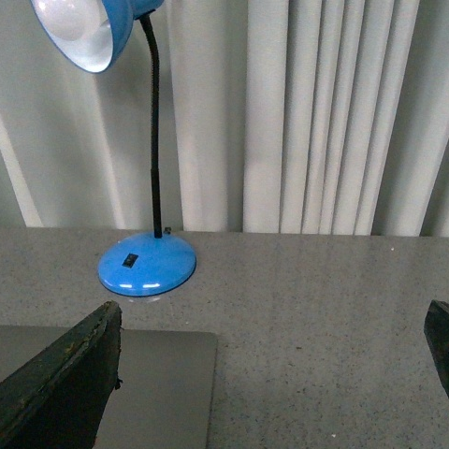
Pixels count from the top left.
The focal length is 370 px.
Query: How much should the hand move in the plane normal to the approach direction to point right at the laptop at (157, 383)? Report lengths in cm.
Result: Left by 8.6 cm, down by 24.7 cm
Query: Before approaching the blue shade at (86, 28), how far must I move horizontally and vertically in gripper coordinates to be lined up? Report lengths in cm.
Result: Left by 15.3 cm, up by 5.9 cm
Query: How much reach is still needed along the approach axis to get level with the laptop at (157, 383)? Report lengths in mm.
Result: 166 mm
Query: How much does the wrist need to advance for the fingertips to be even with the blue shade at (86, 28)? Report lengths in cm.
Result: 32.6 cm
